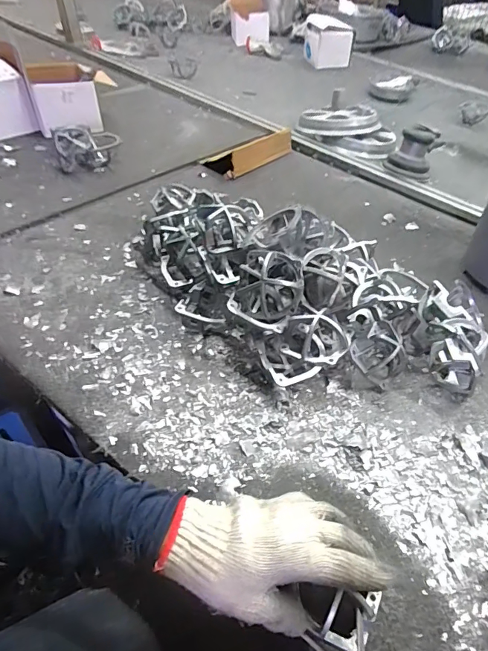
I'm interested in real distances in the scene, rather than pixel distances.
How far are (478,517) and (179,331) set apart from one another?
0.439 m

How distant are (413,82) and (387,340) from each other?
1.321 meters

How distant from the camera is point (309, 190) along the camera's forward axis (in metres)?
0.963

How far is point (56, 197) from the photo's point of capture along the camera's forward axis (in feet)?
2.821

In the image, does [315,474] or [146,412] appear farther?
[146,412]

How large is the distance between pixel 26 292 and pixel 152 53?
1.275 meters

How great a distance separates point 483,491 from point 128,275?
1.923 feet

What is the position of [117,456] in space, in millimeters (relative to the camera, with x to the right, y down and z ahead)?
(-138, 147, 452)

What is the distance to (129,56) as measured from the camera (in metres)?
1.561

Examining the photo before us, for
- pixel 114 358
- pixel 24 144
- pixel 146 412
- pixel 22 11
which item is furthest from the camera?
pixel 22 11

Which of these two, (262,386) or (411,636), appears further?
(262,386)

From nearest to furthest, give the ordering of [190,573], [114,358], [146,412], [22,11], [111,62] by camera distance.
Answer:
1. [190,573]
2. [146,412]
3. [114,358]
4. [111,62]
5. [22,11]

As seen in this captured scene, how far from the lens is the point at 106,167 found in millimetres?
977

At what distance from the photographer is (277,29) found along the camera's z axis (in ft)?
6.158

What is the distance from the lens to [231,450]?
46.1cm

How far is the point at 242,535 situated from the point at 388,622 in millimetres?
162

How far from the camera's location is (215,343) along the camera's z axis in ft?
1.948

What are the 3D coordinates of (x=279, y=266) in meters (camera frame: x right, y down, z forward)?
(0.051, -0.076, 0.603)

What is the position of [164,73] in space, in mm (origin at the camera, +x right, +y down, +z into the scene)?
(-240, -766, 1493)

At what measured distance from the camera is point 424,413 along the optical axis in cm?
51.0

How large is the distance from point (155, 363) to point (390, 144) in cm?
88.3

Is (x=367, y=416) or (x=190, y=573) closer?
(x=190, y=573)

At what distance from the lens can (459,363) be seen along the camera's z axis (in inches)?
19.06
